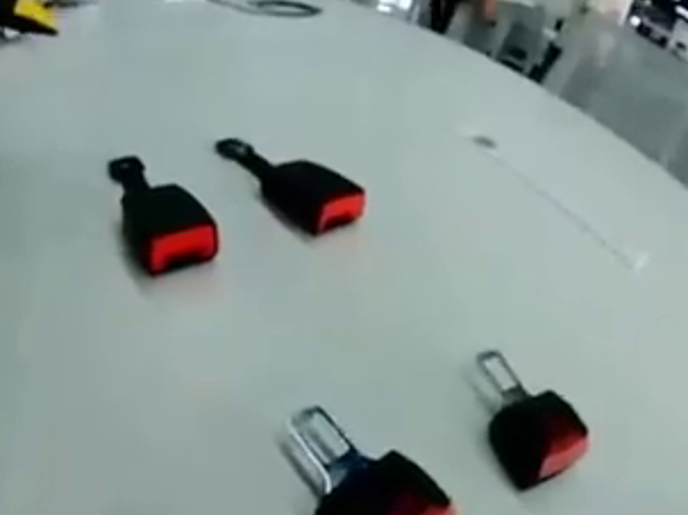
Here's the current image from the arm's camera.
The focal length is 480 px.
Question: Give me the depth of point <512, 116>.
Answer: 75.7 cm

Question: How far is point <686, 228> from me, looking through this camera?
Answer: 66.4 cm

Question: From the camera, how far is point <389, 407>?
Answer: 25.4 cm

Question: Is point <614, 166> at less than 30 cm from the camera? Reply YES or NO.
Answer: NO

